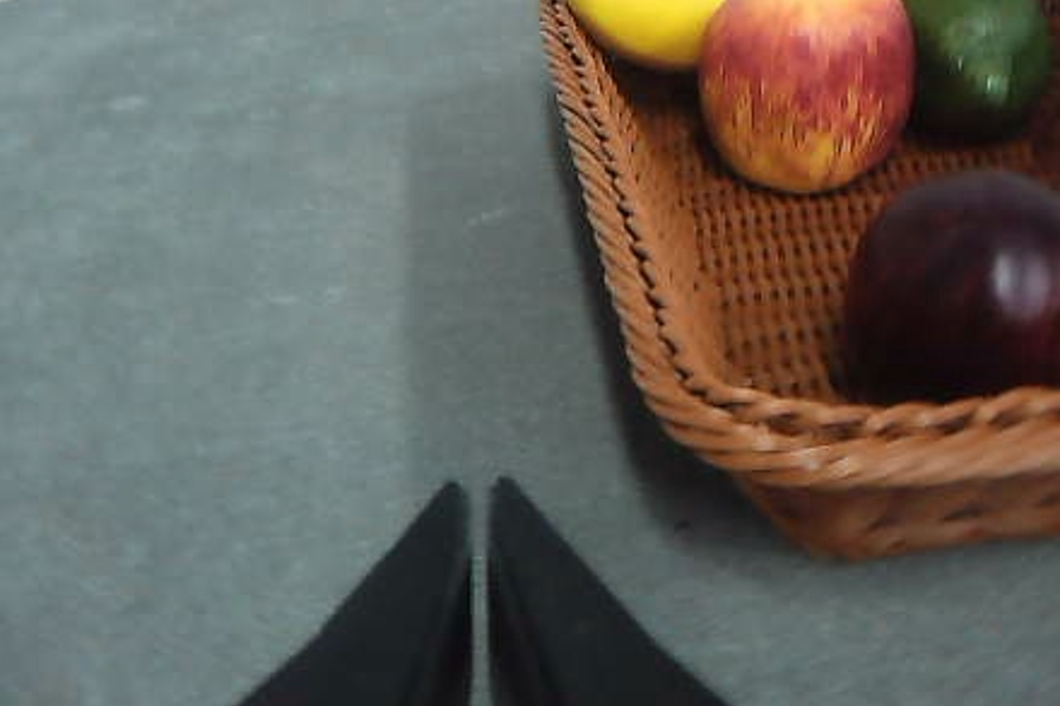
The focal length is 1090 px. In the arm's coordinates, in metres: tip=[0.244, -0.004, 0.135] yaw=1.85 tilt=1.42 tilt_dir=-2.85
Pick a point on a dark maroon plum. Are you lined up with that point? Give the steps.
Dark maroon plum: at (986, 285)
Going straight down, the gripper lands: below the image
Gap right in the image ~ 0.108 m
Gap up in the image ~ 0.118 m
Image right, in the arm's axes = (cos(yaw), sin(yaw)) = (cos(1.85), sin(1.85)) = (-0.276, 0.961)
Image up, in the arm's axes = (-sin(yaw), cos(yaw)) = (-0.961, -0.276)
Move = gap right * image right + gap up * image up = 0.108 * (-0.276, 0.961) + 0.118 * (-0.961, -0.276) = (-0.143, 0.071) m
Target = tip + move = (0.244, -0.004) + (-0.143, 0.071) = (0.101, 0.067) m
Distance to move = sqrt((-0.143)**2 + 0.071**2) = 0.160 m
Lined up (within 0.02 m)? 0.160 >= 0.02, so no
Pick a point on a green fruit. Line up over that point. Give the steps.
Green fruit: at (974, 37)
Going straight down, the gripper lands: below the image
Gap right in the image ~ 0.159 m
Gap up in the image ~ 0.259 m
Image right, in the arm's axes = (cos(yaw), sin(yaw)) = (cos(1.85), sin(1.85)) = (-0.276, 0.961)
Image up, in the arm's axes = (-sin(yaw), cos(yaw)) = (-0.961, -0.276)
Move = gap right * image right + gap up * image up = 0.159 * (-0.276, 0.961) + 0.259 * (-0.961, -0.276) = (-0.293, 0.081) m
Target = tip + move = (0.244, -0.004) + (-0.293, 0.081) = (-0.049, 0.077) m
Distance to move = sqrt((-0.293)**2 + 0.081**2) = 0.304 m
Lined up to begin with (within 0.02 m)? 0.304 >= 0.02, so no
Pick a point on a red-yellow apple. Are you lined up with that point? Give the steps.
Red-yellow apple: at (805, 75)
Going straight down, the gripper lands: below the image
Gap right in the image ~ 0.096 m
Gap up in the image ~ 0.231 m
Image right, in the arm's axes = (cos(yaw), sin(yaw)) = (cos(1.85), sin(1.85)) = (-0.276, 0.961)
Image up, in the arm's axes = (-sin(yaw), cos(yaw)) = (-0.961, -0.276)
Move = gap right * image right + gap up * image up = 0.096 * (-0.276, 0.961) + 0.231 * (-0.961, -0.276) = (-0.248, 0.028) m
Target = tip + move = (0.244, -0.004) + (-0.248, 0.028) = (-0.004, 0.024) m
Distance to move = sqrt((-0.248)**2 + 0.028**2) = 0.250 m
Lined up (within 0.02 m)? 0.250 >= 0.02, so no
